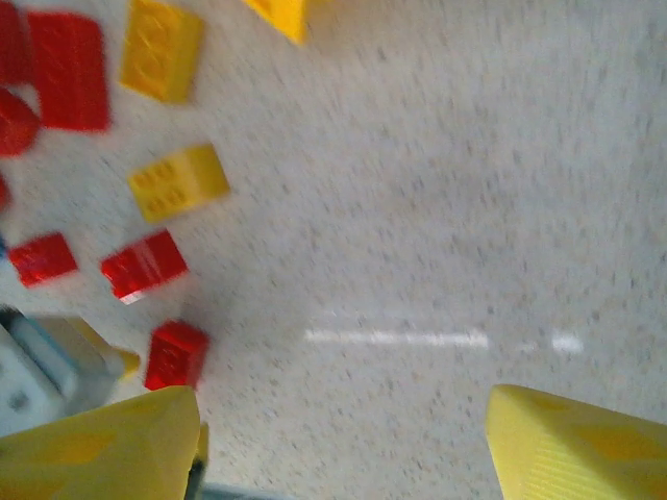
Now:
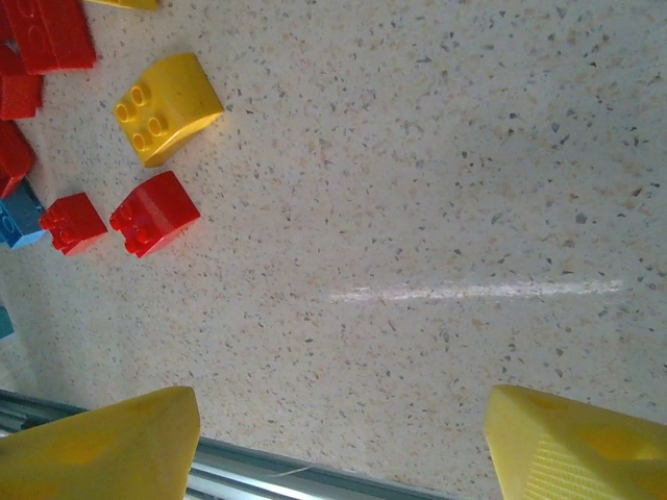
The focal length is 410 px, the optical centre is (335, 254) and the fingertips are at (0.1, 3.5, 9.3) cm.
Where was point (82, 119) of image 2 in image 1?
[77, 168]
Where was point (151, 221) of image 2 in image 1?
[144, 271]
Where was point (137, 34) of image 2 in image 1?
[157, 115]
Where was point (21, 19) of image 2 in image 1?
[47, 82]
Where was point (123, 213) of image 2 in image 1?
[118, 261]
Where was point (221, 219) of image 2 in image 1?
[208, 275]
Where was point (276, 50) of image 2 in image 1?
[287, 159]
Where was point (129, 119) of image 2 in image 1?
[148, 188]
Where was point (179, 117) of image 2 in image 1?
[196, 194]
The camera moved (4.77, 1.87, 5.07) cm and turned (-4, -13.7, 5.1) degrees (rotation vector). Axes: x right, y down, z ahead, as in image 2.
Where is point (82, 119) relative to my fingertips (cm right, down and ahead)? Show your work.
Match in image 1: (77, 168)
Lens distortion: small
With the camera's turn undone = (77, 168) rotated by (4, 13.7, -5.1) degrees = (188, 166)
Shift in x = 188 - 82 = 106 px
Pixels from centre = 188 - 335 = -147 px
Depth = (focal length × move right - pixels from centre × move ahead) / shift = (410 × 4.77 - (-147) × 5.07) / 106 = (1955.7 - (-745.29)) / 106 = 2700.99 / 106 = 25.5 cm
Right of the camera ≈ -15.9 cm
Down from the camera ≈ -8.5 cm
From the fingertips = (right, down, depth) - fingertips = (-15.9, -8.5, 25.5) - (0.1, 3.5, 9.3) = (-16.0, -12.0, 16.2) cm
Would the fingertips close on that exact spot? no
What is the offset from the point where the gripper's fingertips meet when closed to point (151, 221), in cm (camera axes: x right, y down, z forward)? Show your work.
Match in image 1: (144, 271)
Lens distortion: small
With the camera's turn undone = (144, 271) rotated by (4, 13.7, -5.1) degrees = (254, 254)
Shift in x = 254 - 151 = 103 px
Pixels from centre = 254 - 335 = -81 px
Depth = (focal length × move right - pixels from centre × move ahead) / shift = (410 × 4.77 - (-81) × 5.07) / 103 = (1955.7 - (-410.67)) / 103 = 2366.37 / 103 = 23.0 cm
Right of the camera = (x - centre x) × depth / focal length = (151 - 335) × 23.0 / 410 = -10.3 cm
Down from the camera = (y - centre y) × depth / focal length = (221 - 254) × 23.0 / 410 = -1.9 cm
From the fingertips = (right, down, depth) - fingertips = (-10.3, -1.9, 23.0) - (0.1, 3.5, 9.3) = (-10.4, -5.4, 13.7) cm
Would the fingertips close on that exact spot? no
